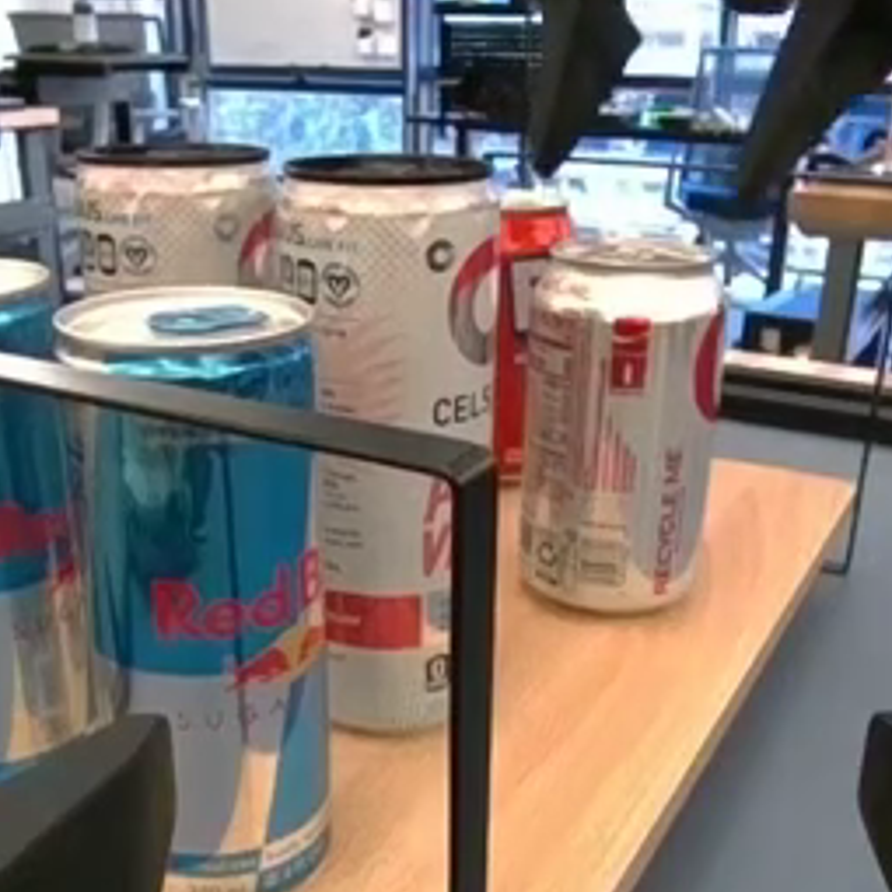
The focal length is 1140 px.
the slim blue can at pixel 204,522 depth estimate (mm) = 221
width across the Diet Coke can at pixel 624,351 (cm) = 6.1
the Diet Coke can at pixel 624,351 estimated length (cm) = 12.6
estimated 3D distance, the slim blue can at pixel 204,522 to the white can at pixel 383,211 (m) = 0.094
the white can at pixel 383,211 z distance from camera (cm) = 26.6
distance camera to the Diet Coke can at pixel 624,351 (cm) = 35.7
